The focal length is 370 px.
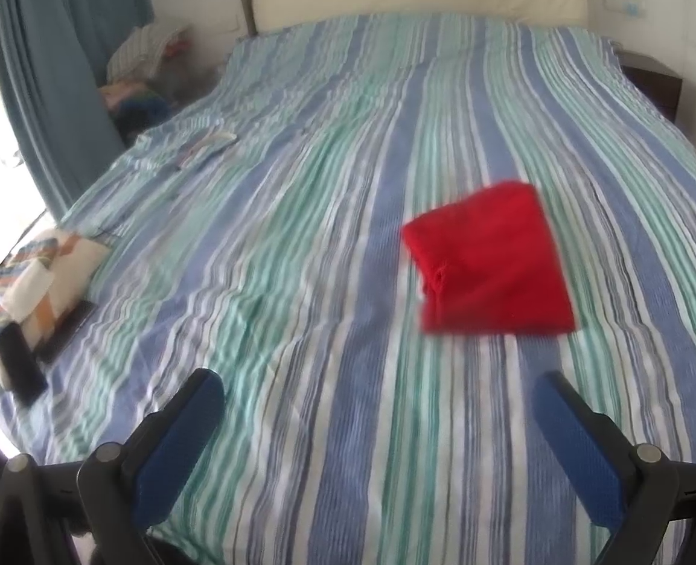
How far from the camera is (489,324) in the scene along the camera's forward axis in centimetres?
38.9

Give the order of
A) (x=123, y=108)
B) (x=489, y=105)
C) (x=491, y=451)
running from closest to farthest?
(x=491, y=451)
(x=489, y=105)
(x=123, y=108)

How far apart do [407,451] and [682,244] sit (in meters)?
0.508

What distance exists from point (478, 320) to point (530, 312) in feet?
0.201

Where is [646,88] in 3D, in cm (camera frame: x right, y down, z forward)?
(125.4, -82.0, 103.6)

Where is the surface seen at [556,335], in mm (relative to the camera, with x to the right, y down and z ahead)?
(236, 63, 374)

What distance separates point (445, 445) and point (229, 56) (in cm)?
192.7

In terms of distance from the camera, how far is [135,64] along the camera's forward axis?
1526mm

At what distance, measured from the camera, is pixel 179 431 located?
0.294 feet

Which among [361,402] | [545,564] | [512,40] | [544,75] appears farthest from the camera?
[512,40]

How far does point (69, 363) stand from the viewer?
0.480 m

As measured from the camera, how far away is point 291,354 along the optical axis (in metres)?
0.431

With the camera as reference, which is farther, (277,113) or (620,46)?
(620,46)

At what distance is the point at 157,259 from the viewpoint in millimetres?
616

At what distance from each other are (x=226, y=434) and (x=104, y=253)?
0.529m

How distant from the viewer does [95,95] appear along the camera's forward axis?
4.589ft

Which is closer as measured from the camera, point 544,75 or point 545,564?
point 545,564

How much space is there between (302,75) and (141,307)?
110.9cm

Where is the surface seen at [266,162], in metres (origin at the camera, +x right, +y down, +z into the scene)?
(-0.185, -0.265, 0.788)

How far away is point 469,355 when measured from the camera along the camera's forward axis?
385 millimetres

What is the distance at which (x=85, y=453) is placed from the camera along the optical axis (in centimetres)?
36.3

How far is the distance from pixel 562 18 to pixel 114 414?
1919mm

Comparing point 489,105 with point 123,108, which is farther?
point 123,108
